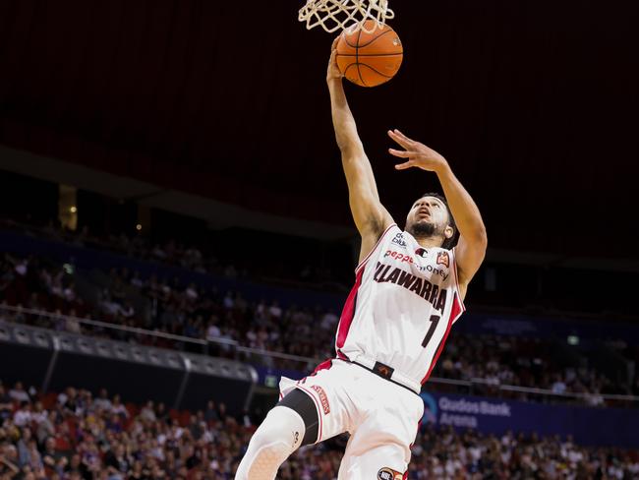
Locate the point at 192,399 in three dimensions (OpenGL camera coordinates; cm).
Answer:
(-321, -403, -2525)

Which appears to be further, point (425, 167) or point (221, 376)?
point (221, 376)

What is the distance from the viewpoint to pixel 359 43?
6.84 metres

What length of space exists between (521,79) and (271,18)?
8.36m

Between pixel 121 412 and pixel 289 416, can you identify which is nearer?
pixel 289 416

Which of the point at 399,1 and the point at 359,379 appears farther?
the point at 399,1

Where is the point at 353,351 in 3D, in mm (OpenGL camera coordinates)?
(204, -670, -6008)

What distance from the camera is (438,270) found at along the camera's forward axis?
20.6 feet

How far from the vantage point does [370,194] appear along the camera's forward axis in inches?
256

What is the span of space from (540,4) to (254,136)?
992cm

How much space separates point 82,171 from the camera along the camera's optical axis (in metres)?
31.4

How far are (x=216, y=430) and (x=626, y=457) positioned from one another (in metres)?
12.8

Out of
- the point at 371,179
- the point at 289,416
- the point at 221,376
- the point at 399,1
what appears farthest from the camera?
the point at 399,1

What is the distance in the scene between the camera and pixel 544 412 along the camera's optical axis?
98.3 ft

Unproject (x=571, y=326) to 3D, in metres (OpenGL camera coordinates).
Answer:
(8.99, -3.07, -35.66)

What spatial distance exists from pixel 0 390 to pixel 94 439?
7.51 ft

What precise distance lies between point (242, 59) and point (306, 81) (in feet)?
7.44

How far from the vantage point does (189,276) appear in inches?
1233

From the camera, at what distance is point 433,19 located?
102 feet

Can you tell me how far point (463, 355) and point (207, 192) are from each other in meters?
10.00

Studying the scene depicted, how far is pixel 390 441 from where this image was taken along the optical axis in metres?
5.84

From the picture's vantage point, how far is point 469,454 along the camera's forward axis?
85.5 ft

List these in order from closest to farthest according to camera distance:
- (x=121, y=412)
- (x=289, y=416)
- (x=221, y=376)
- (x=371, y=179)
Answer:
(x=289, y=416), (x=371, y=179), (x=121, y=412), (x=221, y=376)
